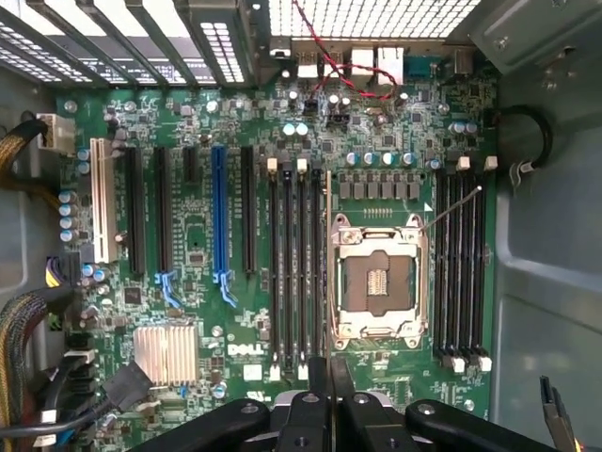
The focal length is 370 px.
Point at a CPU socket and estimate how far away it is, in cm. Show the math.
Pixel: (381, 267)
Opposite edges: (379, 228), (379, 338)
Size in pixels = 338 - 228 = 110 px
Physical size ≈ 8.3 cm
Depth = focal length · physical size / size in pixels = 370 · 8.3 / 110 = 27.9 cm
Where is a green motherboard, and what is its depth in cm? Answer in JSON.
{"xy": [367, 162], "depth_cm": 26.9}
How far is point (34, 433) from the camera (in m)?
0.197
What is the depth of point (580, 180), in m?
0.203
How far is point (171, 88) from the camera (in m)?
0.267
